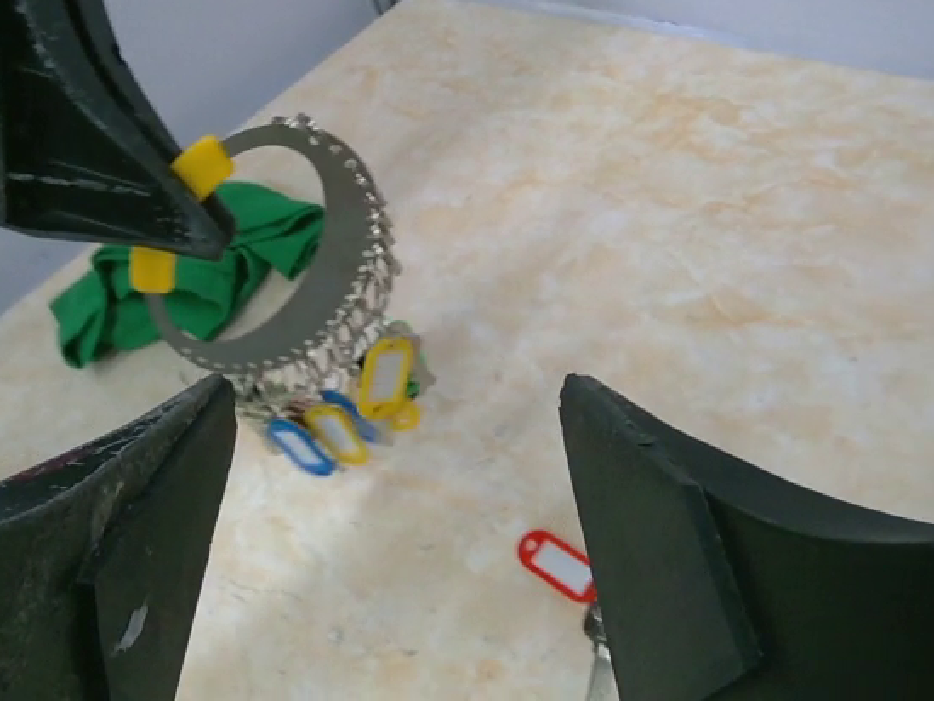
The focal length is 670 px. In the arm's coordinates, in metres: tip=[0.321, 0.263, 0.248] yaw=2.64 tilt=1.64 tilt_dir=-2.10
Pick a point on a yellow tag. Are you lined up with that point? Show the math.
Yellow tag: at (388, 364)
Where the gripper would land if lowered straight down: (562, 674)
Gap right in the image ~ -0.045 m
Gap up in the image ~ 0.099 m
Image right, in the arm's axes = (cos(yaw), sin(yaw)) = (cos(2.64), sin(2.64)) = (-0.877, 0.481)
Image up, in the arm's axes = (-sin(yaw), cos(yaw)) = (-0.481, -0.877)
Move = gap right * image right + gap up * image up = -0.045 * (-0.877, 0.481) + 0.099 * (-0.481, -0.877) = (-0.008, -0.108) m
Goal = tip + move = (0.321, 0.263) + (-0.008, -0.108) = (0.313, 0.155) m
Distance to move = sqrt((-0.008)**2 + (-0.108)**2) = 0.108 m
Lined up (within 0.02 m)? 0.108 >= 0.02, so no
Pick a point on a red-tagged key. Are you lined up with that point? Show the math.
Red-tagged key: at (546, 555)
Where the gripper would land if lowered straight down: (562, 674)
Gap right in the image ~ 0.001 m
Gap up in the image ~ 0.055 m
Image right, in the arm's axes = (cos(yaw), sin(yaw)) = (cos(2.64), sin(2.64)) = (-0.877, 0.481)
Image up, in the arm's axes = (-sin(yaw), cos(yaw)) = (-0.481, -0.877)
Move = gap right * image right + gap up * image up = 0.001 * (-0.877, 0.481) + 0.055 * (-0.481, -0.877) = (-0.027, -0.048) m
Goal = tip + move = (0.321, 0.263) + (-0.027, -0.048) = (0.294, 0.215) m
Distance to move = sqrt((-0.027)**2 + (-0.048)**2) = 0.055 m
Lined up (within 0.02 m)? 0.055 >= 0.02, so no
